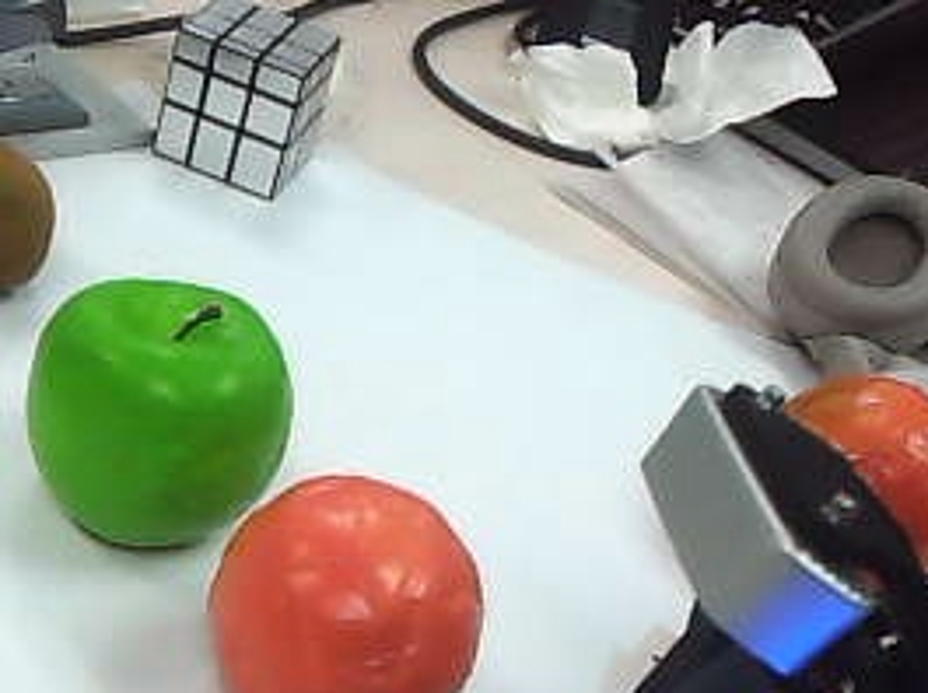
> Edge to edge, how wide is the apple seen at <159, 407>, in metres?
~0.078 metres
